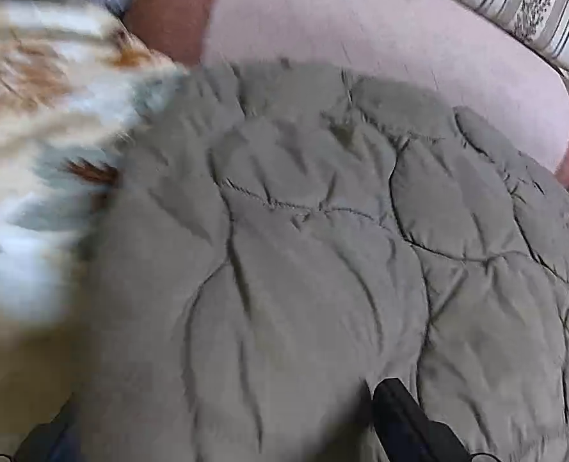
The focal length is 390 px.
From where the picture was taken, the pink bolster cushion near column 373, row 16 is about 446 millimetres away.
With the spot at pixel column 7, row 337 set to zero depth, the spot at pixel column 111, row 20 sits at 233 millimetres.
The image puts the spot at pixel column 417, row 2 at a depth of 459 millimetres.
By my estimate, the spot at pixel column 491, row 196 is 217 millimetres from the camera.
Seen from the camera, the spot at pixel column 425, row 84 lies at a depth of 492 millimetres.
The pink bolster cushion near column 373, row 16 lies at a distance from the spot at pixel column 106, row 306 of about 480 millimetres.
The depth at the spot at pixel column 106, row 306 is 112 millimetres.
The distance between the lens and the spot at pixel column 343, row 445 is 102 millimetres.
